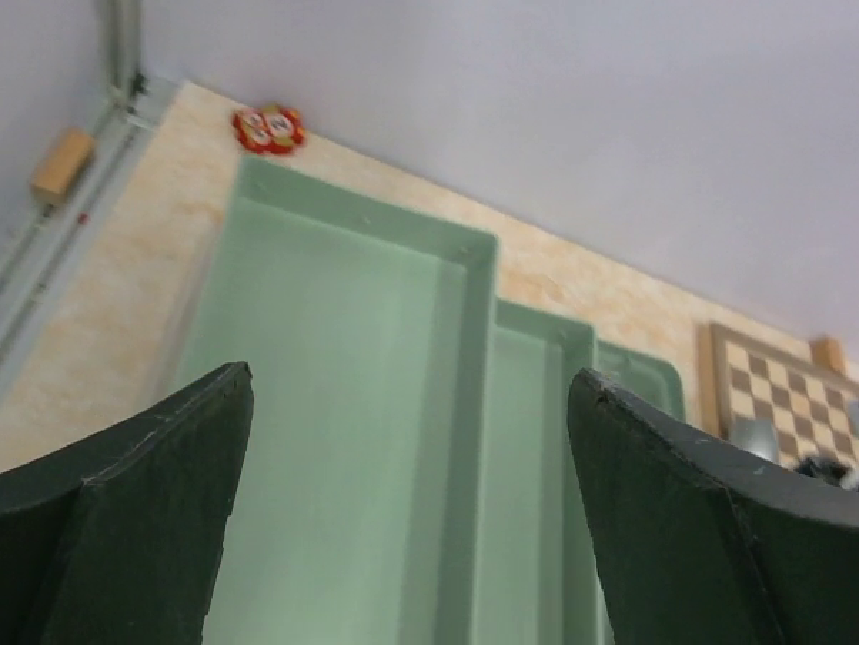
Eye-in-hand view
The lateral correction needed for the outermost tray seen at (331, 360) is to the left.
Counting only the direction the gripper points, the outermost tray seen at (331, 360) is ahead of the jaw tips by 12.7 cm.
